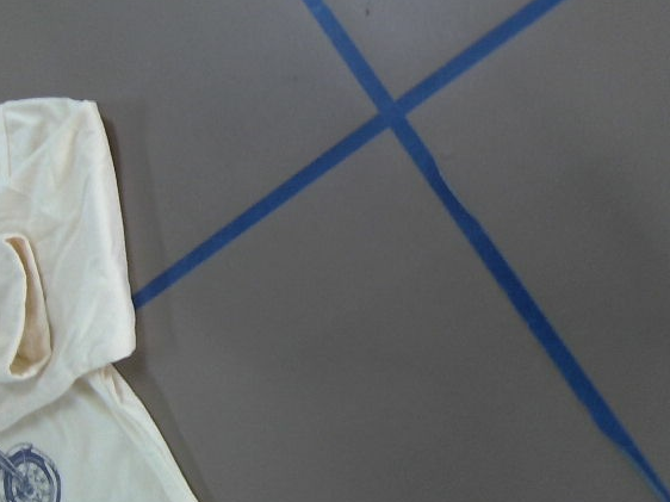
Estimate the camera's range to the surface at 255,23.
It's roughly 32.5 centimeters from the lens.

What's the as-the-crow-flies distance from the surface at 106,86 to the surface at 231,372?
Looks like 20.2 centimeters.

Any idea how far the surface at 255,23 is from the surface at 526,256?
Around 20.5 centimeters, point to point.

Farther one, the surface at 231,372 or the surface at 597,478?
I think the surface at 231,372.

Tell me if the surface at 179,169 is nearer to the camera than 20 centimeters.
no

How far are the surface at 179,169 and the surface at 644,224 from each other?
~25.8 centimeters

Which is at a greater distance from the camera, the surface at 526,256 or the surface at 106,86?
The surface at 106,86 is the farther one.

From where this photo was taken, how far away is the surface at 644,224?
About 26.1 centimeters.

